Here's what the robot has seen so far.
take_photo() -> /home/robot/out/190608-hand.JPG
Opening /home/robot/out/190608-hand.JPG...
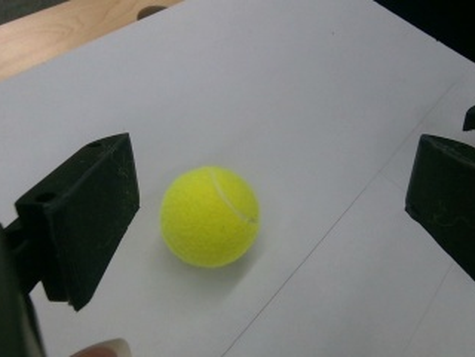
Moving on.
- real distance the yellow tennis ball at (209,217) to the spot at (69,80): 21.6 centimetres.
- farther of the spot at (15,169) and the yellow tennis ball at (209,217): The spot at (15,169).
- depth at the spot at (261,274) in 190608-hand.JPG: 23.6 centimetres.
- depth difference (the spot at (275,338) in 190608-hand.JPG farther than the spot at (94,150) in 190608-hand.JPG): 12.9 centimetres.
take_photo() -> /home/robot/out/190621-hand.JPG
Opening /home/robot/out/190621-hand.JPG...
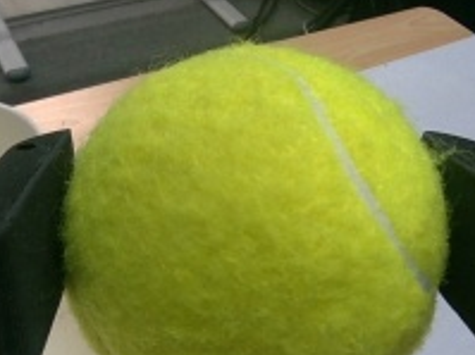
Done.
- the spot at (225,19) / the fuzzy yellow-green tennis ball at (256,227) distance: 192.4 centimetres.
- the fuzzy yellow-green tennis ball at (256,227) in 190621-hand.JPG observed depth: 7.6 centimetres.
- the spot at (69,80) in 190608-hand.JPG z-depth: 30.6 centimetres.
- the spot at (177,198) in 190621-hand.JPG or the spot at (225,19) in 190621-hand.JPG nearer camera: The spot at (177,198) in 190621-hand.JPG.
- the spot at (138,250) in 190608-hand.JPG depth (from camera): 23.4 centimetres.
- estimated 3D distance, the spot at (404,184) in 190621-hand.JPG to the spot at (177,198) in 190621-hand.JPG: 3.6 centimetres.
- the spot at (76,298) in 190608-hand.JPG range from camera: 7.2 centimetres.
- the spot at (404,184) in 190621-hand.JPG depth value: 8.4 centimetres.
